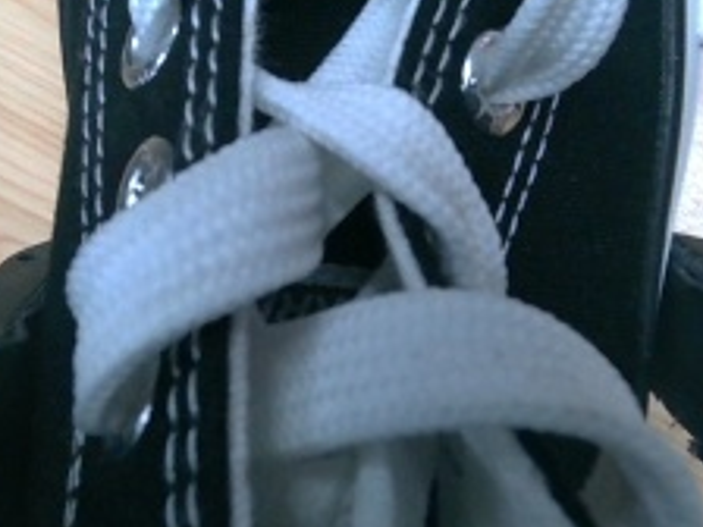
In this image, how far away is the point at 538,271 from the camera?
7.8cm

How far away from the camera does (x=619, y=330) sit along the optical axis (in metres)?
0.081

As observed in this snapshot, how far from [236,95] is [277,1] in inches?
0.58

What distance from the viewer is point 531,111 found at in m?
0.073

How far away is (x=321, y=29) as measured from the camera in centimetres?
6.8

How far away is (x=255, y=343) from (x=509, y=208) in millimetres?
33

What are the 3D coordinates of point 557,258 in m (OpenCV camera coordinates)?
(0.023, -0.001, 0.077)

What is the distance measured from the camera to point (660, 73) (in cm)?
7.3

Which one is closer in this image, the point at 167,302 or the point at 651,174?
the point at 167,302

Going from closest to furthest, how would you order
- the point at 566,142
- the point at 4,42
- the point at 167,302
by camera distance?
1. the point at 167,302
2. the point at 566,142
3. the point at 4,42

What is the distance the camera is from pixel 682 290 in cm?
8.6

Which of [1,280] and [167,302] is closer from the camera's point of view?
[167,302]

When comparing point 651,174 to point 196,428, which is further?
point 651,174

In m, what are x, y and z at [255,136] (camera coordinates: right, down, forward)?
(-0.008, -0.011, 0.057)

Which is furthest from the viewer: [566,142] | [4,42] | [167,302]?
[4,42]

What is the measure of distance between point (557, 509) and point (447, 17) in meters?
0.047

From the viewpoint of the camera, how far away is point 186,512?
5.5 cm

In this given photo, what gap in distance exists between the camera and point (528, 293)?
0.078 m

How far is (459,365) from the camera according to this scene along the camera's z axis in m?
0.057

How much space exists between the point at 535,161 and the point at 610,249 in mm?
13

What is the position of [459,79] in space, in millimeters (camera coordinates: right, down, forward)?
(11, -18, 68)

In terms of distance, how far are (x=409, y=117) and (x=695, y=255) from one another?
0.050 meters
